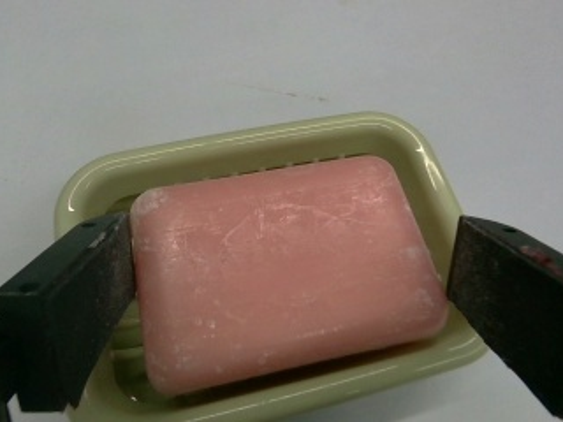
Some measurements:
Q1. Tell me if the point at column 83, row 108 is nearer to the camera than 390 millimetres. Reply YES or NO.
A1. YES.

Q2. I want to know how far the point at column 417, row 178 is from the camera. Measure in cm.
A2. Close to 13.0 centimetres.

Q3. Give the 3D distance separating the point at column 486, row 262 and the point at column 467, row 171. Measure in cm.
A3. The distance is about 9.7 centimetres.

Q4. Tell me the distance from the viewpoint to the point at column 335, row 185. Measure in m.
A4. Roughly 0.105 metres from the viewpoint.

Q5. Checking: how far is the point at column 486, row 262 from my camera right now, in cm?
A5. 8.4 centimetres, roughly.

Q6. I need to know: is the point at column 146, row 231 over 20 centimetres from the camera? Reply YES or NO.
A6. NO.

